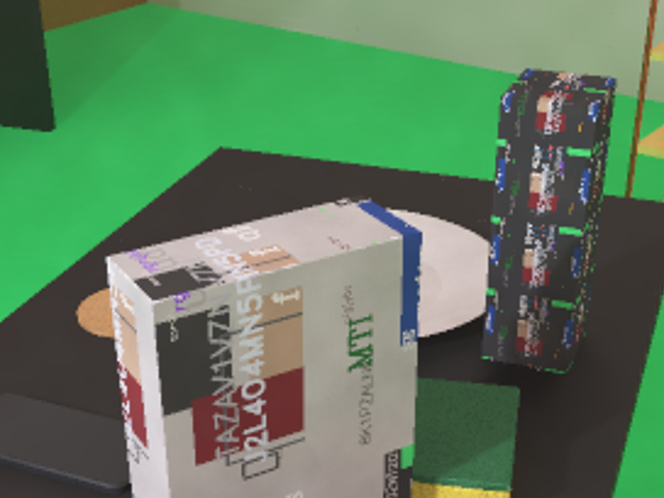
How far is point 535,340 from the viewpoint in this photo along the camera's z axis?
85.7 cm

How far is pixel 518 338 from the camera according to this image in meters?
0.862

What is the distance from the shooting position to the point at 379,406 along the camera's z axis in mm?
641

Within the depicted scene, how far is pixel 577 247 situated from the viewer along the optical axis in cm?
81.6

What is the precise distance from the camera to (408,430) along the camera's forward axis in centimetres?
66.0

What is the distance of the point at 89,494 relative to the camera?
2.386 ft

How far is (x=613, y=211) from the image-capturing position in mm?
1135
